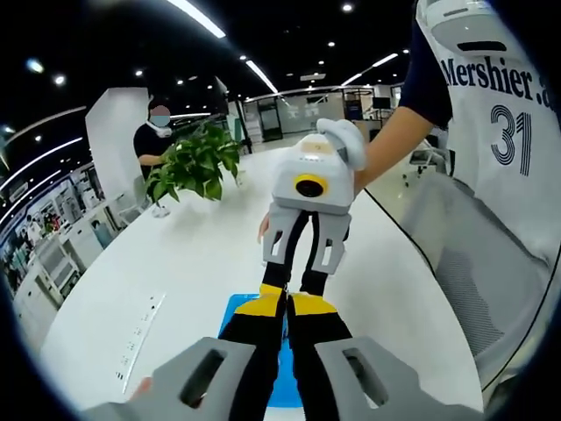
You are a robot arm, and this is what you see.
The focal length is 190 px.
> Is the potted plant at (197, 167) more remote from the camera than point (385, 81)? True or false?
False.
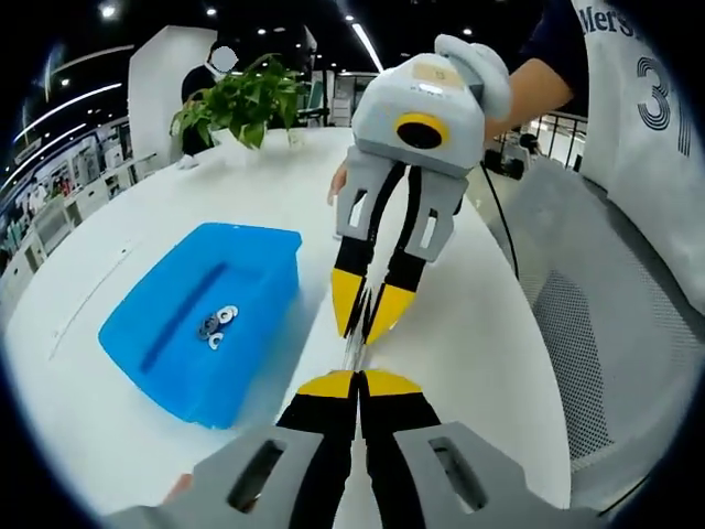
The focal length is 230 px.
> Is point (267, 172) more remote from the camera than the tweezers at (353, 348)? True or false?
True.
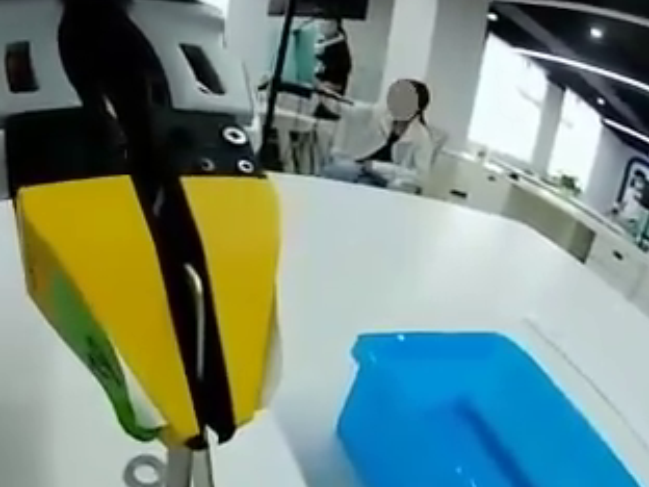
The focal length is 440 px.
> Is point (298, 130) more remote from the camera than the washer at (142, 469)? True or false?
True.
